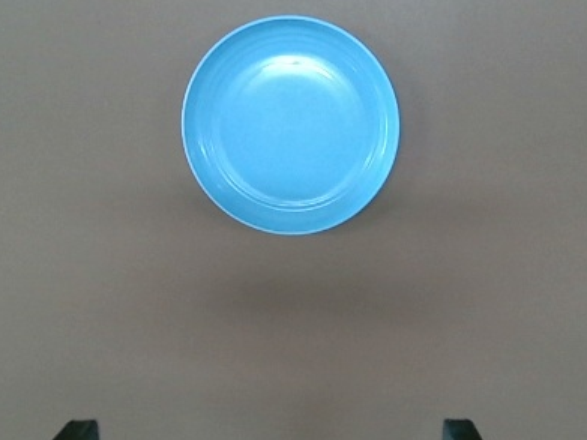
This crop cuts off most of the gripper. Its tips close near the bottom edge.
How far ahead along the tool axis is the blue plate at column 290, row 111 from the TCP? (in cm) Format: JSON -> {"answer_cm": 38.7}
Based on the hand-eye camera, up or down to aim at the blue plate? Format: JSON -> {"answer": "up"}
